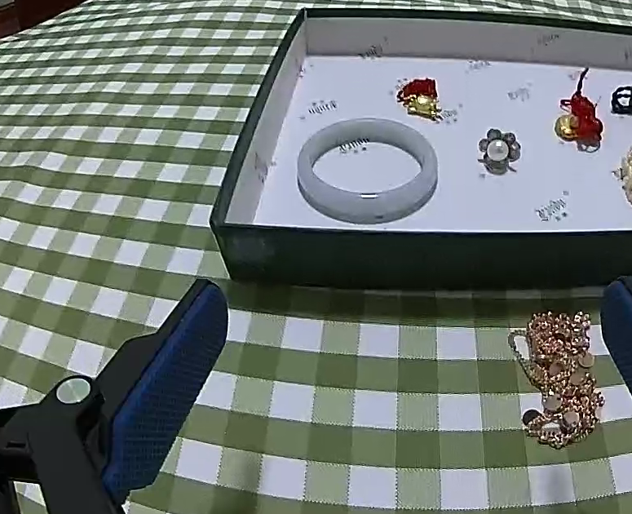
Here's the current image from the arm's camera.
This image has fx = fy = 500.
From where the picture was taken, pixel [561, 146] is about 24.3 cm away.
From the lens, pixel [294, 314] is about 19.2 cm away.
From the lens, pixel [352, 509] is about 14.1 cm away.
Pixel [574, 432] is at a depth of 14.5 cm.
